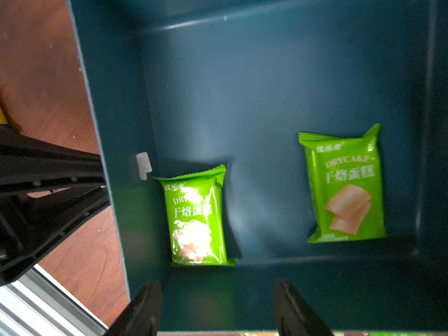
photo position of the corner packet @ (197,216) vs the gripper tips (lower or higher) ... higher
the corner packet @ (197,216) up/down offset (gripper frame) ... down 2.0 centimetres
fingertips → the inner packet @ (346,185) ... 13.4 centimetres
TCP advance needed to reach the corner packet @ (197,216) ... 8.5 centimetres
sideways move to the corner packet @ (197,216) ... left 2.1 centimetres
